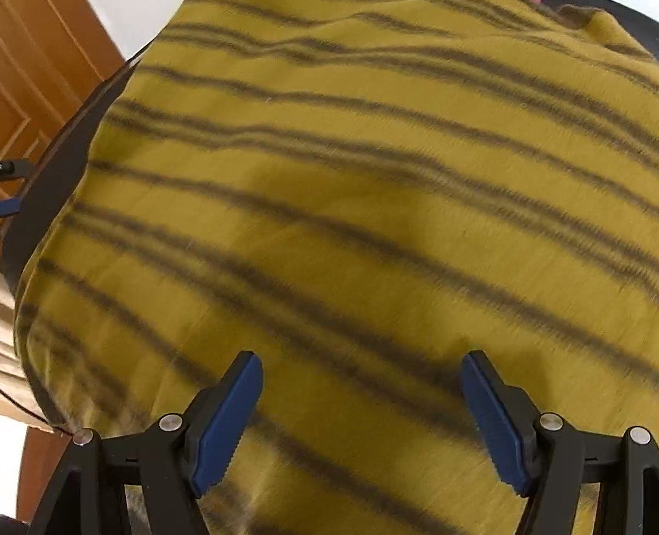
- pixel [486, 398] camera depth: 0.08 m
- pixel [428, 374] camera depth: 0.12 m
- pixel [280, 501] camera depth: 0.11 m
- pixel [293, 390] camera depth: 0.13 m
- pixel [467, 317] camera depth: 0.12 m
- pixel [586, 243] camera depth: 0.11 m
